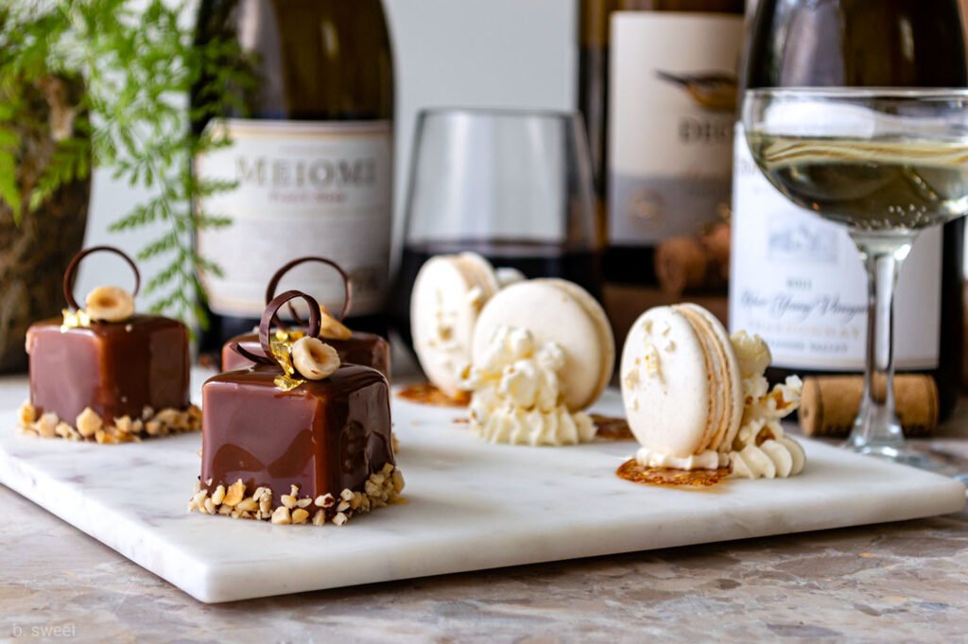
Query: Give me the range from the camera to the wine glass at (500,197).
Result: 32.9in
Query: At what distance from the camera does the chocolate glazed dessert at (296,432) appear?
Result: 22.8in
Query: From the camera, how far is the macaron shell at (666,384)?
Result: 25.2in
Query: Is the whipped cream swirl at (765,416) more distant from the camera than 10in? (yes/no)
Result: yes
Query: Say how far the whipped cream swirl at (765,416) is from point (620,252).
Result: 9.5in
